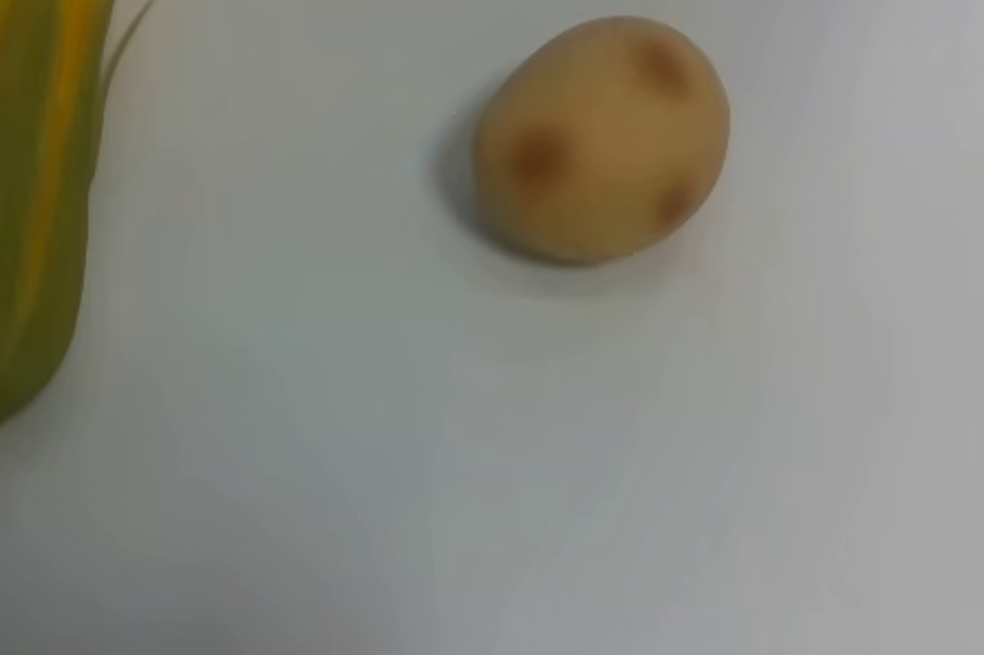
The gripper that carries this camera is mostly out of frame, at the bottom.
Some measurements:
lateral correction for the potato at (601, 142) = right
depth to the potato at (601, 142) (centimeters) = 35.7
